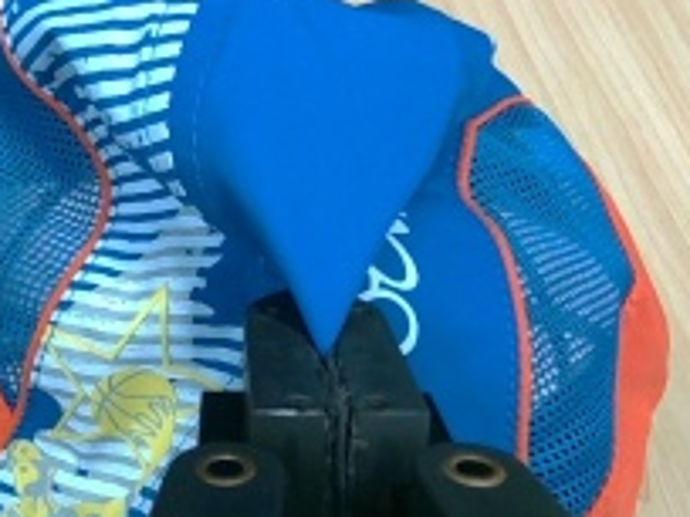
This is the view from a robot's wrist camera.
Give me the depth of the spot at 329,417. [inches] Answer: 3.2 inches.
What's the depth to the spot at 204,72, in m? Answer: 0.109 metres.
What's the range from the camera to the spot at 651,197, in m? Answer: 0.454 metres.
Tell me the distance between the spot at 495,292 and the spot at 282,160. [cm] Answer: 4.5 centimetres.
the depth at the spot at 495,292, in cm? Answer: 12.7 centimetres.
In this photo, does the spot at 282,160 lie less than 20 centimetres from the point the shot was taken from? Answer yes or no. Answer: Yes.
